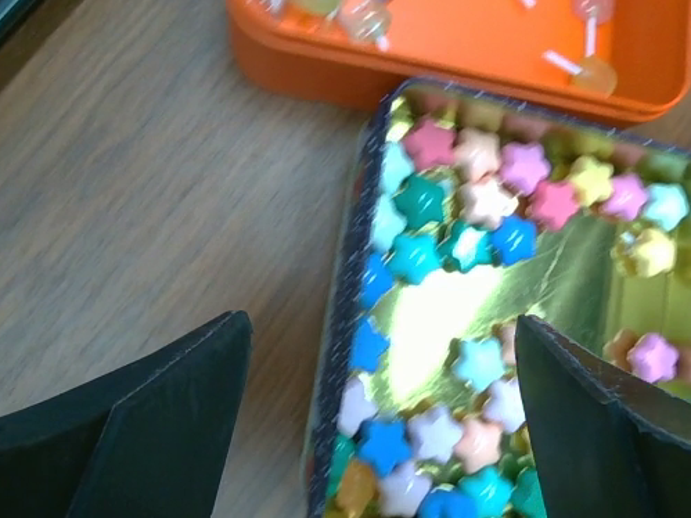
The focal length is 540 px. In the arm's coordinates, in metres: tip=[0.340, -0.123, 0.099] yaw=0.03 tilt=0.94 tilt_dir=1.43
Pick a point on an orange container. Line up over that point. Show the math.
Orange container: pixel (460, 28)
Going straight down, the gripper lands at: (362, 318)
Gap right in the picture ~ 0.053 m
Gap up in the picture ~ 0.129 m
Picture right, in the arm's axes = (cos(yaw), sin(yaw)) = (cos(0.03), sin(0.03)) = (1.000, 0.030)
Picture up, in the arm's axes = (-sin(yaw), cos(yaw)) = (-0.030, 1.000)
Move = gap right * picture right + gap up * picture up = 0.053 * (1.000, 0.030) + 0.129 * (-0.030, 1.000) = (0.049, 0.131) m
New position = tip + move = (0.340, -0.123) + (0.049, 0.131) = (0.389, 0.008) m
Distance to move = sqrt(0.049**2 + 0.131**2) = 0.140 m
Lined up before moving (within 0.02 m)? 0.140 >= 0.02, so no
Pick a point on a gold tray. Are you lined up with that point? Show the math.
Gold tray: pixel (571, 287)
Going straight down, the gripper lands at: (362, 318)
Gap right in the picture ~ 0.109 m
Gap up in the picture ~ 0.010 m
Picture right, in the arm's axes = (cos(yaw), sin(yaw)) = (cos(0.03), sin(0.03)) = (1.000, 0.030)
Picture up, in the arm's axes = (-sin(yaw), cos(yaw)) = (-0.030, 1.000)
Move = gap right * picture right + gap up * picture up = 0.109 * (1.000, 0.030) + 0.010 * (-0.030, 1.000) = (0.109, 0.013) m
New position = tip + move = (0.340, -0.123) + (0.109, 0.013) = (0.449, -0.110) m
Distance to move = sqrt(0.109**2 + 0.013**2) = 0.110 m
Lined up (within 0.02 m)? 0.110 >= 0.02, so no
